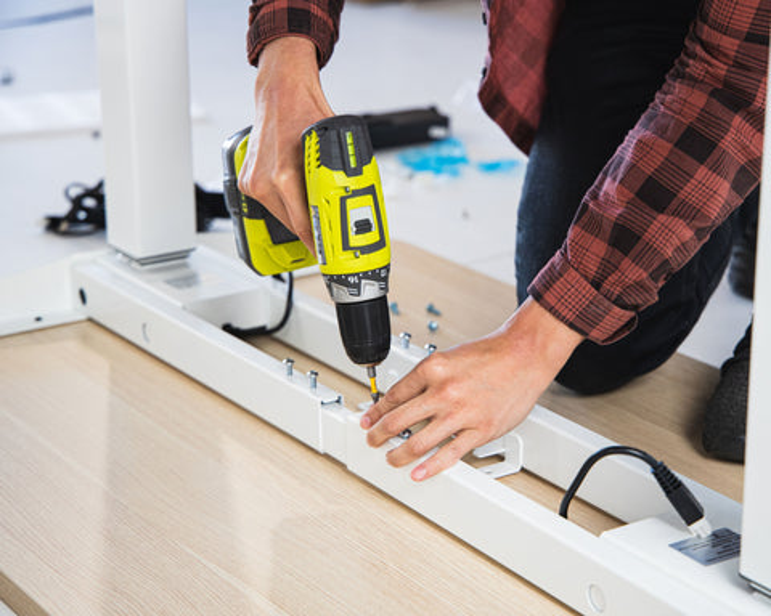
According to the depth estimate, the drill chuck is 4 feet from the camera.
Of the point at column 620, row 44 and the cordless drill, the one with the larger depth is the point at column 620, row 44.
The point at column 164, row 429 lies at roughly 5 feet from the camera.
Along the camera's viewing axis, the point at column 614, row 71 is 5 feet out.
